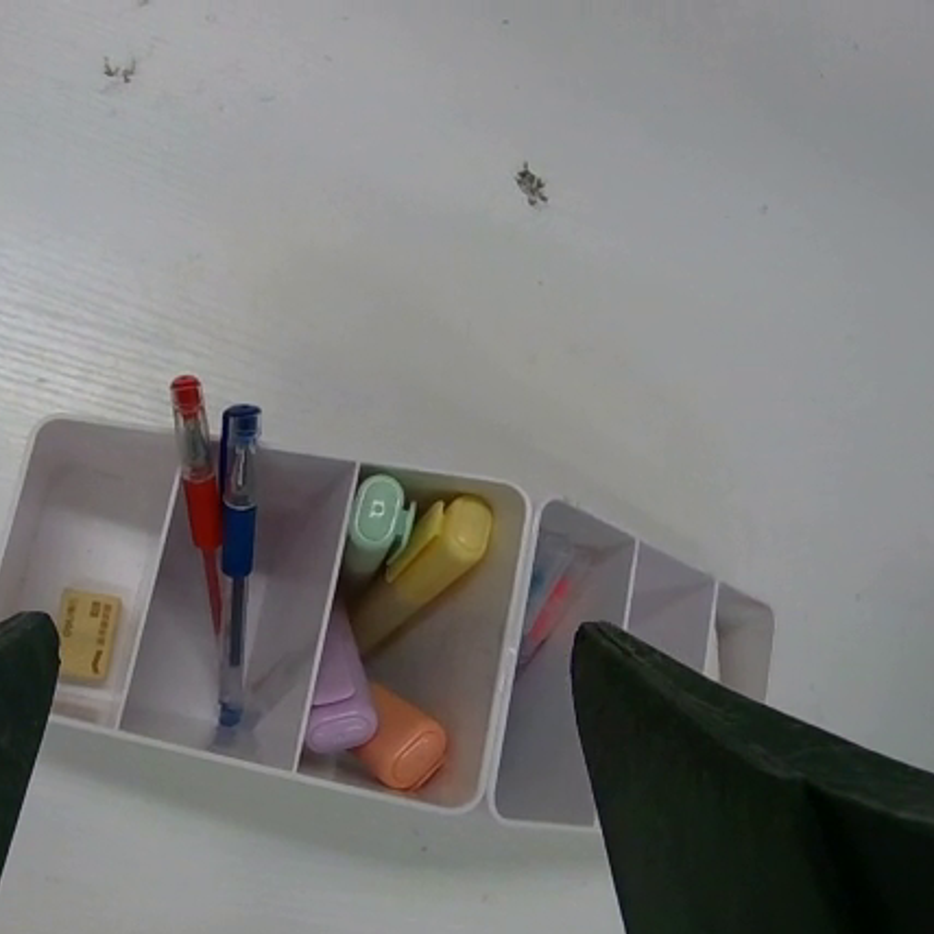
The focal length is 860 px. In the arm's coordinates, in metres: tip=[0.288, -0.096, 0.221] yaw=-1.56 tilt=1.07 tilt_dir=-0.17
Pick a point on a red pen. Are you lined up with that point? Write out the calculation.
Red pen: pixel (186, 393)
Where the gripper would land if it went straight down: (175, 658)
Offset right in the picture ≈ -0.012 m
Offset up in the picture ≈ 0.069 m
Picture right, in the arm's axes = (cos(yaw), sin(yaw)) = (cos(-1.56), sin(-1.56)) = (0.011, -1.000)
Picture up, in the arm's axes = (-sin(yaw), cos(yaw)) = (1.000, 0.011)
Move = offset right × picture right + offset up × picture up = -0.012 × (0.011, -1.000) + 0.069 × (1.000, 0.011) = (0.069, 0.013) m
New position = tip + move = (0.288, -0.096) + (0.069, 0.013) = (0.357, -0.083) m
Distance to move = √(0.069² + 0.013²) = 0.070 m
Lined up (within 0.02 m)? 0.070 ≥ 0.02, so no
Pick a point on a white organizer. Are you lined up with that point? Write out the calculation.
White organizer: pixel (99, 511)
Where the gripper would land if it went straight down: (175, 658)
Offset right in the picture ≈ -0.031 m
Offset up in the picture ≈ 0.056 m
Picture right, in the arm's axes = (cos(yaw), sin(yaw)) = (cos(-1.56), sin(-1.56)) = (0.011, -1.000)
Picture up, in the arm's axes = (-sin(yaw), cos(yaw)) = (1.000, 0.011)
Move = offset right × picture right + offset up × picture up = -0.031 × (0.011, -1.000) + 0.056 × (1.000, 0.011) = (0.056, 0.032) m
New position = tip + move = (0.288, -0.096) + (0.056, 0.032) = (0.344, -0.064) m
Distance to move = √(0.056² + 0.032²) = 0.064 m
Lined up (within 0.02 m)? 0.064 ≥ 0.02, so no
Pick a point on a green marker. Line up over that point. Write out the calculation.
Green marker: pixel (380, 522)
Where the gripper would land if it went straight down: (175, 658)
Offset right in the picture ≈ 0.044 m
Offset up in the picture ≈ 0.037 m
Picture right, in the arm's axes = (cos(yaw), sin(yaw)) = (cos(-1.56), sin(-1.56)) = (0.011, -1.000)
Picture up, in the arm's axes = (-sin(yaw), cos(yaw)) = (1.000, 0.011)
Move = offset right × picture right + offset up × picture up = 0.044 × (0.011, -1.000) + 0.037 × (1.000, 0.011) = (0.037, -0.044) m
New position = tip + move = (0.288, -0.096) + (0.037, -0.044) = (0.325, -0.140) m
Distance to move = √(0.037² + (-0.044)²) = 0.057 m
Already lined up (within 0.02 m)? 0.057 ≥ 0.02, so no
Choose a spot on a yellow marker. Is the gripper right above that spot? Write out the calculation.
Yellow marker: pixel (448, 544)
Where the gripper would land if it went straight down: (175, 658)
Offset right in the picture ≈ 0.065 m
Offset up in the picture ≈ 0.031 m
Picture right, in the arm's axes = (cos(yaw), sin(yaw)) = (cos(-1.56), sin(-1.56)) = (0.011, -1.000)
Picture up, in the arm's axes = (-sin(yaw), cos(yaw)) = (1.000, 0.011)
Move = offset right × picture right + offset up × picture up = 0.065 × (0.011, -1.000) + 0.031 × (1.000, 0.011) = (0.032, -0.065) m
New position = tip + move = (0.288, -0.096) + (0.032, -0.065) = (0.320, -0.161) m
Distance to move = √(0.032² + (-0.065)²) = 0.072 m
Lined up (within 0.02 m)? 0.072 ≥ 0.02, so no
